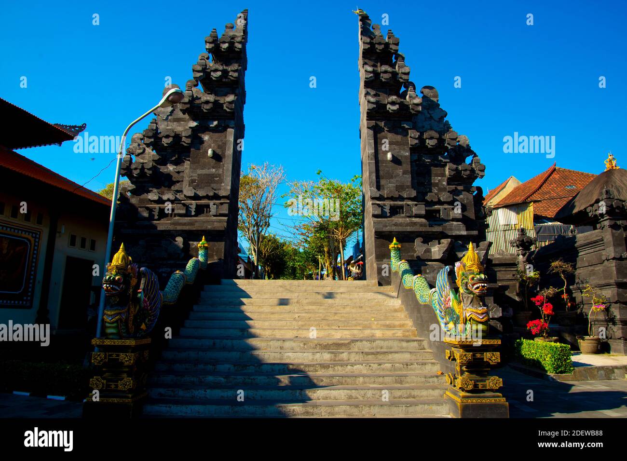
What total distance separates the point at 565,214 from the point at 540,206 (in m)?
14.8

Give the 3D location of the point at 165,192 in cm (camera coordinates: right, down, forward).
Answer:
(-599, -155, 1570)

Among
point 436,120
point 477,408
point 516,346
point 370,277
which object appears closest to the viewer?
point 477,408

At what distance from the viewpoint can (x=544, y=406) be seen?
7234 millimetres

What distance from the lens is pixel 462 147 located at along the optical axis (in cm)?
1652

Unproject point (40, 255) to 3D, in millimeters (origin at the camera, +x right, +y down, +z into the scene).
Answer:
(-10537, 960, 14969)

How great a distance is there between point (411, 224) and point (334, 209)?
60.6 feet

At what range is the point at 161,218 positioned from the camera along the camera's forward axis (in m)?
15.3

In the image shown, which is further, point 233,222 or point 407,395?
point 233,222

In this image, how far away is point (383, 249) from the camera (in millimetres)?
14094

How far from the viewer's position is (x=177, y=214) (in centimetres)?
1495

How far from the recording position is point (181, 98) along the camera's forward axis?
11.7 meters

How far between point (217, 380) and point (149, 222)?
960 centimetres

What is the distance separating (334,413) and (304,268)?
37.4 metres

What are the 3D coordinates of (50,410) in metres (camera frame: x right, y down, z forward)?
(-4.87, 3.33, 7.19)

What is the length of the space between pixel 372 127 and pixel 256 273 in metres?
15.0

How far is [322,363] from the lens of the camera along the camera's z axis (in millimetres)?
7996

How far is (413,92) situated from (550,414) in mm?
13076

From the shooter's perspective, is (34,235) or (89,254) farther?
(89,254)

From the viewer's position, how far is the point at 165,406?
261 inches

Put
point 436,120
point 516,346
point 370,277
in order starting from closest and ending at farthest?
point 516,346
point 370,277
point 436,120

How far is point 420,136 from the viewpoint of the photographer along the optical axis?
53.6ft
